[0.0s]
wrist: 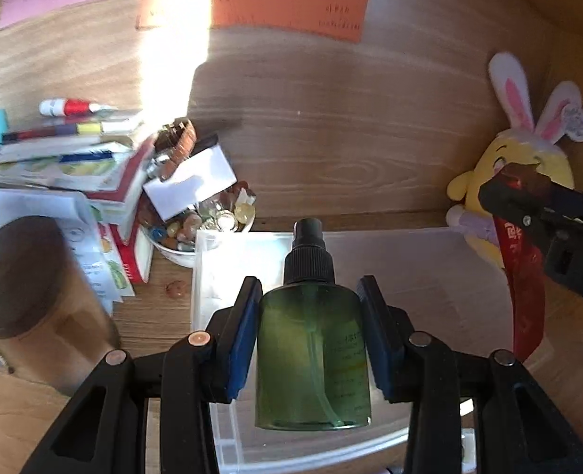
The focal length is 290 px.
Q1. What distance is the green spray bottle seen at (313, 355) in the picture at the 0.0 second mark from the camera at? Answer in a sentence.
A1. I'd say 3.3 inches.

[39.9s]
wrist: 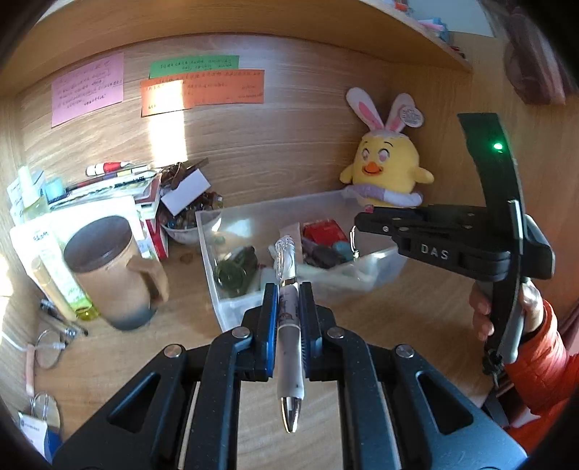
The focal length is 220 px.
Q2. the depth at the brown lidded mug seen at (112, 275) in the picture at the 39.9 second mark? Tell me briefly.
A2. 6.2 inches from the camera.

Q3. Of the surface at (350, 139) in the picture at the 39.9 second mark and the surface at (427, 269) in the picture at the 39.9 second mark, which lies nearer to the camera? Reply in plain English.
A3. Looks like the surface at (427, 269) in the picture at the 39.9 second mark.

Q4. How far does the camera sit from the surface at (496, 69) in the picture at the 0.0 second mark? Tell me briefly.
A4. Roughly 9.5 inches from the viewpoint.

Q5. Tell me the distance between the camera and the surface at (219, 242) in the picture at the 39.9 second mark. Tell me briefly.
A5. 12.5 inches, roughly.

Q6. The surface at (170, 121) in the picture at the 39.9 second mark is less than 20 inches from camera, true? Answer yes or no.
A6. yes

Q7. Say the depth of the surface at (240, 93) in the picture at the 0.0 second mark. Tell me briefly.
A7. 9.6 inches from the camera.

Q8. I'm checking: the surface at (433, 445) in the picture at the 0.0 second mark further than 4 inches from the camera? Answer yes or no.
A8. no

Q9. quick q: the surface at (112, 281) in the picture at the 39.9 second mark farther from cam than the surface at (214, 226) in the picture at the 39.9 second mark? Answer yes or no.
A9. no

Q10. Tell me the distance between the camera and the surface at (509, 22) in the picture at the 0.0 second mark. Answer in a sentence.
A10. Its depth is about 8.1 inches.

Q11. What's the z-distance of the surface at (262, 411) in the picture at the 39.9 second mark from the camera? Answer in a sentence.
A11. It's 6.0 inches away.

